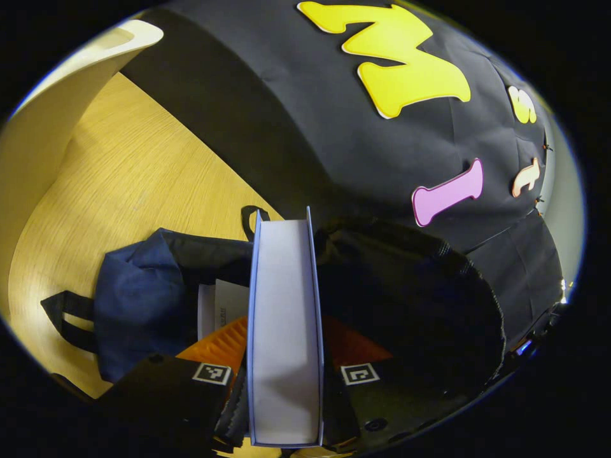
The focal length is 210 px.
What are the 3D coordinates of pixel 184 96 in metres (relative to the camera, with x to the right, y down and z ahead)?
(-0.204, -0.268, 0.230)

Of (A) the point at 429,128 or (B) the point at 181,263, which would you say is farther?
(A) the point at 429,128

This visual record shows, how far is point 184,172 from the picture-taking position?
10.63 inches

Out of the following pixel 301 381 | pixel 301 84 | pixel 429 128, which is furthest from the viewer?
pixel 429 128

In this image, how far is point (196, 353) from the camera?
77mm

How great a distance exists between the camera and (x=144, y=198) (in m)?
0.189

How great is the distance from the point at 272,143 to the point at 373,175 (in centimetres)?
24.3

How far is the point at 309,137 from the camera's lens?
0.350 m

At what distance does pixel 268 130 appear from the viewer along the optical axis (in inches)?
12.94

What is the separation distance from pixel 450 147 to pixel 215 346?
598 millimetres

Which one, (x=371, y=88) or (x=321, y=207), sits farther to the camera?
(x=321, y=207)

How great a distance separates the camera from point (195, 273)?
0.586ft

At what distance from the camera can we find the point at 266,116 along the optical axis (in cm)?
30.4

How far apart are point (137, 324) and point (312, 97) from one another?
42.7cm

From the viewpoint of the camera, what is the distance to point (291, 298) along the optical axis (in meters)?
0.112

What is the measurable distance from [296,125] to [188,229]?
0.904 feet

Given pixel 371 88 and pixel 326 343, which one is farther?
pixel 371 88

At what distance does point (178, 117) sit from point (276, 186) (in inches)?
11.00

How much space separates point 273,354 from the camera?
0.294ft

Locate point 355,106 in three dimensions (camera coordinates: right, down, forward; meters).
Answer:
(0.099, -0.261, 0.306)

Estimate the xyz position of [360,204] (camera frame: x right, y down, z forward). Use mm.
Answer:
(141, -71, 497)

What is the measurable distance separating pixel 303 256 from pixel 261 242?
0.103 ft

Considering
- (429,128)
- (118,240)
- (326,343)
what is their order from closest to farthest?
(326,343) < (118,240) < (429,128)
